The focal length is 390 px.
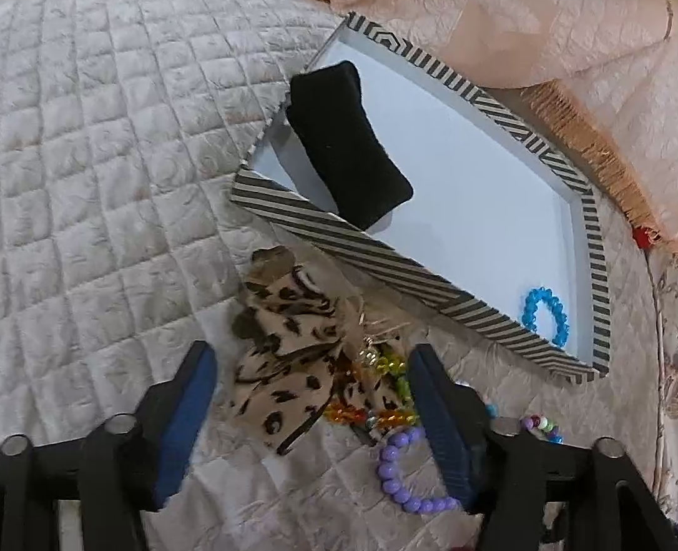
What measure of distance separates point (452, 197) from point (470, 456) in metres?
0.257

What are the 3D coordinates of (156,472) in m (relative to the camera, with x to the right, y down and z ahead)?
(-0.036, 0.041, 0.064)

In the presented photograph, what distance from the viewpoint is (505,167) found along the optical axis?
13.93 inches

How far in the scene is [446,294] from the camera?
22.6 cm

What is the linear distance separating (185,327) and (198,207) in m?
0.070

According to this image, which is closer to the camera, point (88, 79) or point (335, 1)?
point (88, 79)

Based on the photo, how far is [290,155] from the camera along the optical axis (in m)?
0.244

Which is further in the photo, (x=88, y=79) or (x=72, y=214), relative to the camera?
(x=88, y=79)

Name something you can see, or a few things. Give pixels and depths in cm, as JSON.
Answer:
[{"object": "leopard bow", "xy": [288, 345], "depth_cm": 12.8}]

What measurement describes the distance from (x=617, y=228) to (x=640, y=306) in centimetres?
12.1

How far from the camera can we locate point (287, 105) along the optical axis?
0.709 ft

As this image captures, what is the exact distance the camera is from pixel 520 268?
306 millimetres

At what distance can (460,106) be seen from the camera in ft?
1.136

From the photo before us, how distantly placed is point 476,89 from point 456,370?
0.862 feet

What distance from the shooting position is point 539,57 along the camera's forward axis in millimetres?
337

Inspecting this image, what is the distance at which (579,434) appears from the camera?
0.906 ft

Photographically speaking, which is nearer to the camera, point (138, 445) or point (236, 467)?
point (138, 445)

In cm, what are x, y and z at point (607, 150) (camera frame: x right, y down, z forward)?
(37.6, -16.7, 41.9)
